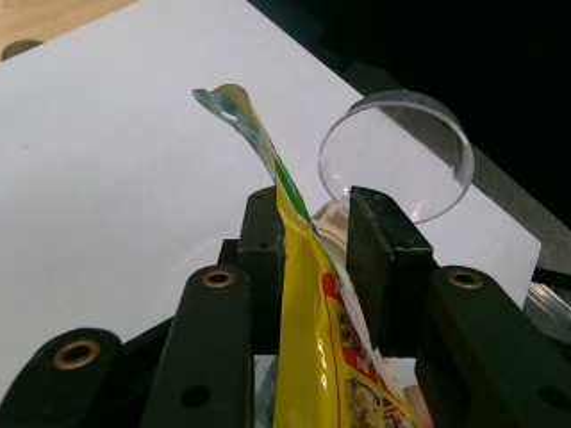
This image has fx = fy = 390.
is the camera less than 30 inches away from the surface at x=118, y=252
yes
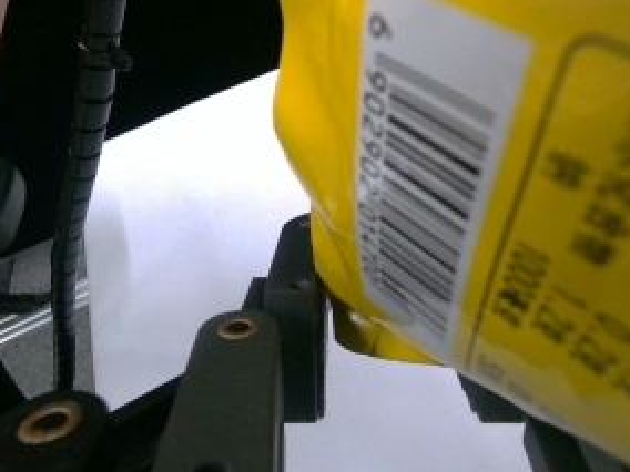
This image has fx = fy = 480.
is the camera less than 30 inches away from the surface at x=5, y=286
no
